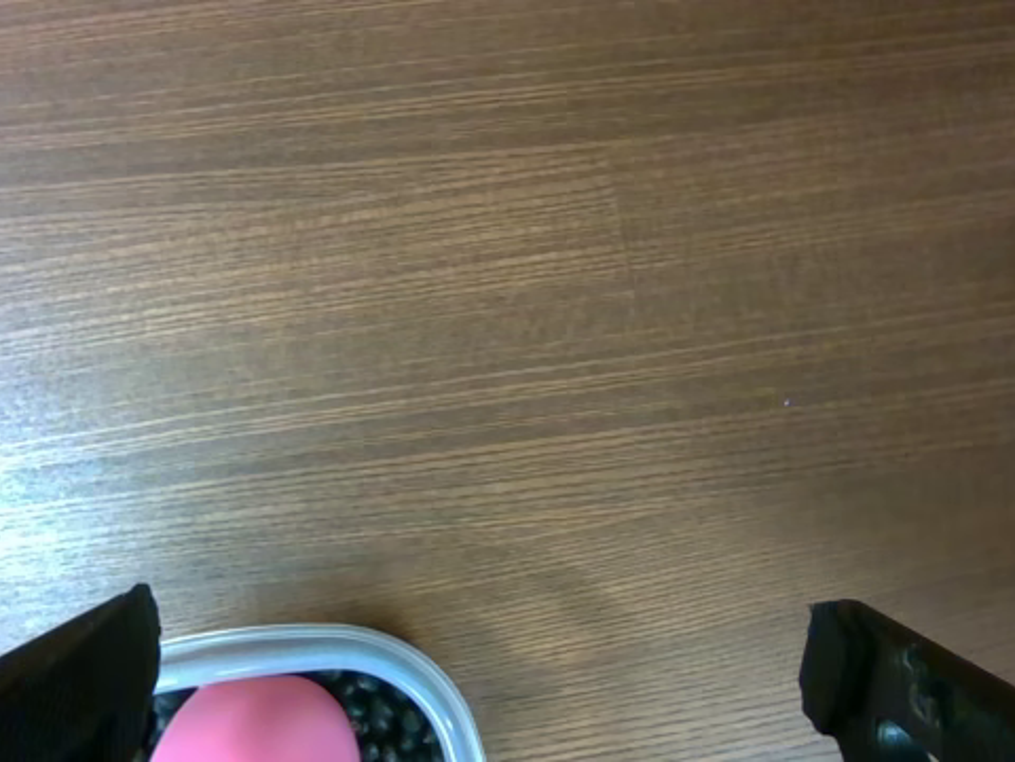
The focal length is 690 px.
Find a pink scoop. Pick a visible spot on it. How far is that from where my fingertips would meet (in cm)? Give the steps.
Where the fingertips would meet: pixel (490, 631), depth ≈ 9.5 cm
Pink scoop: pixel (261, 718), depth ≈ 20.2 cm
Forward = object depth − fingertip depth = 20.2 − 9.5 = 10.7 cm
Right of the fingertips ≈ -6.8 cm
Down from the fingertips ≈ 6.6 cm
Total distance = √(forward² + right² + down²) = √(10.7² + (-6.8)² + 6.6²) = 14.3 cm
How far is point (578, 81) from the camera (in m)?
0.28
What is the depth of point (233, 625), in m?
0.27
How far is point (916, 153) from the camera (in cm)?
28.7
